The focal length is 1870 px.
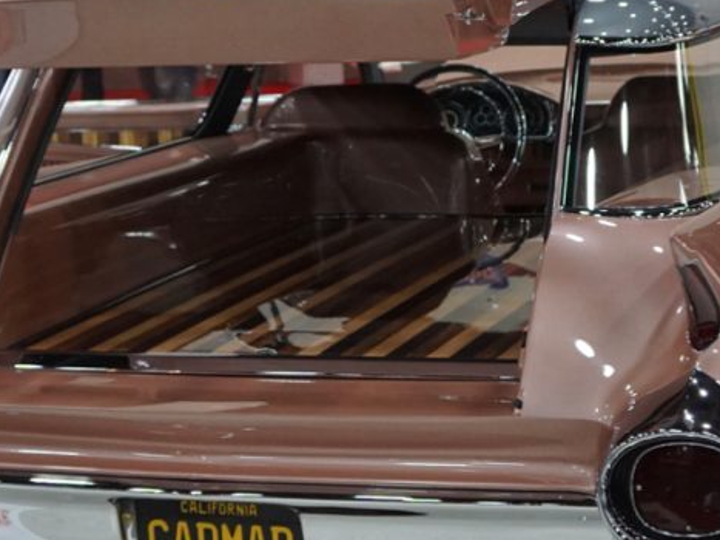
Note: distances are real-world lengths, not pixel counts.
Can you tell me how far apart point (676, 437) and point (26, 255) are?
4.99ft

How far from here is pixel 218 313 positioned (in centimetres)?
386

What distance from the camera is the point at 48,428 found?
10.1 ft

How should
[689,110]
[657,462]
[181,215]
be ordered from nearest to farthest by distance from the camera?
[657,462], [689,110], [181,215]

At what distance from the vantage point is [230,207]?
4.55 meters

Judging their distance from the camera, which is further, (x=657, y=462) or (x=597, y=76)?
(x=597, y=76)

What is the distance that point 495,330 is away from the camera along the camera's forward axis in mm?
3664

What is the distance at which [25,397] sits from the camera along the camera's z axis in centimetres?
315

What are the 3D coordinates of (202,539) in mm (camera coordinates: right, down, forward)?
(-249, 426, 2972)

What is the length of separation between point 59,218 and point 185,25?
1047 millimetres

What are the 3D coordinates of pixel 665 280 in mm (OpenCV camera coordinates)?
(474, 15, 2893)

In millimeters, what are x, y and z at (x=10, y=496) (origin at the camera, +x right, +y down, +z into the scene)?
(-560, 362, 3020)

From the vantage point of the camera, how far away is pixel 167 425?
3020 millimetres

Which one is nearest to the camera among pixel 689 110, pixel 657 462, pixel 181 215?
pixel 657 462

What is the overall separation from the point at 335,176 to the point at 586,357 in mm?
2136

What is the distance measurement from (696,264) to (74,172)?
1696mm

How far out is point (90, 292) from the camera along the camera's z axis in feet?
12.8

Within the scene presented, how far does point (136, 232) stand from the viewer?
4125 mm

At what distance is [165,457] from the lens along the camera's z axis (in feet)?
9.76

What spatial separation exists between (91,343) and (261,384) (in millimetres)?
542

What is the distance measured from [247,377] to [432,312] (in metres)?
0.70

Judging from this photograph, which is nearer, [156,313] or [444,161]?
[156,313]
